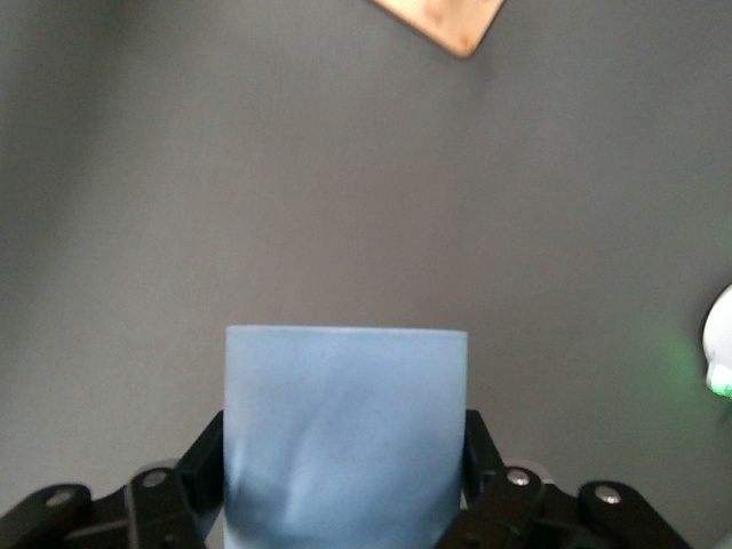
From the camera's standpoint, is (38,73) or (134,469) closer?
(38,73)

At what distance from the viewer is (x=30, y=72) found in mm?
475

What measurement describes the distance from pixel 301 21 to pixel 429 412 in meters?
0.455

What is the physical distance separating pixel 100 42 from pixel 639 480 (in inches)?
34.07

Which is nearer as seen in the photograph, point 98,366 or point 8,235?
point 8,235

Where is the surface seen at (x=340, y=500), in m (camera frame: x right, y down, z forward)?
(-0.008, 0.059, 0.116)

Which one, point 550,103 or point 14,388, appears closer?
point 550,103

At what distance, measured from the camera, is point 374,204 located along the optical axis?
0.508m

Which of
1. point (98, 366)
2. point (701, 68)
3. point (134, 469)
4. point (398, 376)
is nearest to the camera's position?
point (398, 376)

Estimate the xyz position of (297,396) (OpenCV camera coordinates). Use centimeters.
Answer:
(-1.9, 3.2, 11.7)

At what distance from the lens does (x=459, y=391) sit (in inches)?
5.15

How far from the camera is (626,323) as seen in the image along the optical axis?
1.783 ft

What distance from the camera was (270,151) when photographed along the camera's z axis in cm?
49.3

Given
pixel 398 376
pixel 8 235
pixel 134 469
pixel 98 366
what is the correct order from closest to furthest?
pixel 398 376, pixel 8 235, pixel 98 366, pixel 134 469

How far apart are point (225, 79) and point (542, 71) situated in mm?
336

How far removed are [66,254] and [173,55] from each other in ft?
0.897

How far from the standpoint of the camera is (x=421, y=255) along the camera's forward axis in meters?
0.525

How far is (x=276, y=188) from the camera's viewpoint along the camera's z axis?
0.505 meters

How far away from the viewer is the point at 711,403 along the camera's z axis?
574 millimetres

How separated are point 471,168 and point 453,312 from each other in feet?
0.569

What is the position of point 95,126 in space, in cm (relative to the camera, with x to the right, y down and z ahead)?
(-30.6, -16.8, 49.0)

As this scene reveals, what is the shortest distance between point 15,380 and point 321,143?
0.527m

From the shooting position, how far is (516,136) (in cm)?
48.1
